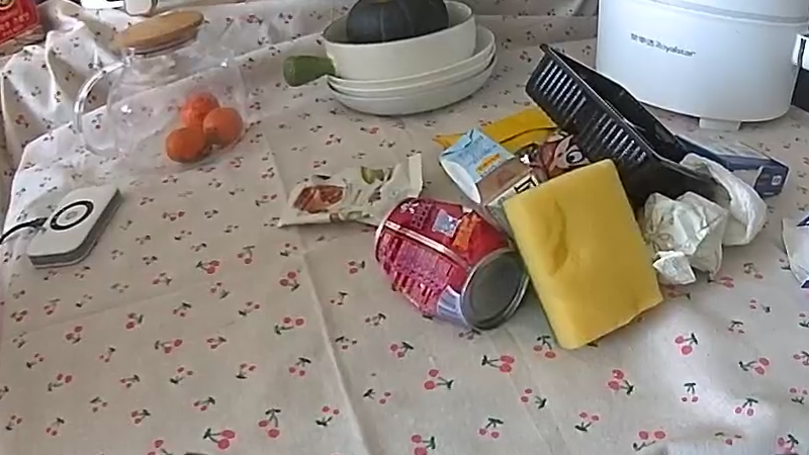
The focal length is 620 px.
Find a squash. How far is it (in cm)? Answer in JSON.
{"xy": [394, 11], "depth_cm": 54.2}
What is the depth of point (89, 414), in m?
0.30
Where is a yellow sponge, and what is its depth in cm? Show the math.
Location: (579, 245)
Edges: (554, 178), (616, 327)
Span in the image = sqrt((616 - 554)^2 + (327 - 178)^2) = 161 px
Actual span: about 8.7 cm
Distance from the camera = focal length * actual span / span in the image = 620 * 8.7 / 161 = 33.5 cm
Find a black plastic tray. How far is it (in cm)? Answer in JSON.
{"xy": [614, 130], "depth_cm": 34.3}
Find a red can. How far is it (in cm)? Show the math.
Location: (440, 254)
Edges: (393, 210), (510, 315)
Span in the image = sqrt((510 - 393)^2 + (315 - 210)^2) = 157 px
Actual span: about 9.3 cm
Distance from the camera = focal length * actual span / span in the image = 620 * 9.3 / 157 = 36.7 cm
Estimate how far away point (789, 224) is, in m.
0.43
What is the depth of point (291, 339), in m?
0.35
